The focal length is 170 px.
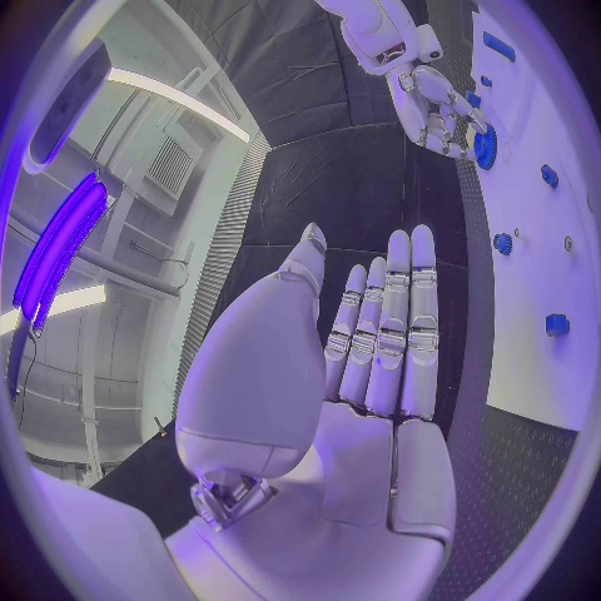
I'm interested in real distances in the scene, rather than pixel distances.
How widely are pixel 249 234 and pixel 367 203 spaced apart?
753 mm

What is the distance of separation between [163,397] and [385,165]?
2364 millimetres

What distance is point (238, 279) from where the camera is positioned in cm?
103.2

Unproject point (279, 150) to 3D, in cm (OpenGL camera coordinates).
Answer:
(-18.3, 96.6, -113.3)

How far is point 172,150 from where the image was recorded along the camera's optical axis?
4.456 feet

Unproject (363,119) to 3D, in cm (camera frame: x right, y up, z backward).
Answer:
(41.0, 99.3, -84.6)

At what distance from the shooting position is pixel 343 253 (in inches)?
30.33

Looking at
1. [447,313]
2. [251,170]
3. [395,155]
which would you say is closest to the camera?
[447,313]

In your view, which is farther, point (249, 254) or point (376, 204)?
point (249, 254)

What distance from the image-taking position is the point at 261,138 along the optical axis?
137.8 cm

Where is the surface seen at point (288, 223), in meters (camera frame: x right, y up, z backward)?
(-0.083, 0.371, -0.942)

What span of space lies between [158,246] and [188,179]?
31.00 inches

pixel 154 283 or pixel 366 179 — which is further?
pixel 154 283

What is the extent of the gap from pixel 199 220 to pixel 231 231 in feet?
2.109

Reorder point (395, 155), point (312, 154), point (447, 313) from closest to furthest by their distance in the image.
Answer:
point (447, 313)
point (395, 155)
point (312, 154)

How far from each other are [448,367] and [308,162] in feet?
3.901

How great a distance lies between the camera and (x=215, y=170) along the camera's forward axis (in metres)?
1.638

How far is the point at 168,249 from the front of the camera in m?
1.681

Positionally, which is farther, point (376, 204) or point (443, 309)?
point (376, 204)

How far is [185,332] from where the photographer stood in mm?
1243

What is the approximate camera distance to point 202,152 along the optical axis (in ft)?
5.667

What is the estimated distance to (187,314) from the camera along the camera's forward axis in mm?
1287

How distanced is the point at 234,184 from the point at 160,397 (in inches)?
73.56
